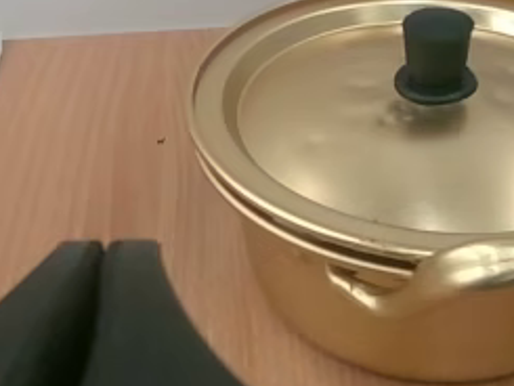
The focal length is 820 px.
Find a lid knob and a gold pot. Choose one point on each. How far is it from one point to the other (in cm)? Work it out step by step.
Lid knob: at (435, 76), depth ≈ 27.1 cm
Gold pot: at (450, 160), depth ≈ 25.0 cm
Offset across the image ≈ 2.6 cm
Depth offset = 27.1 - 25.0 = 2.1 cm
Distance = sqrt(offset across the image^2 + depth offset^2) = sqrt(2.6^2 + 2.1^2) = 3.3 cm
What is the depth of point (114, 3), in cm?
49.2
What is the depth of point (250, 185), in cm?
24.9
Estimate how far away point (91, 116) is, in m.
0.422
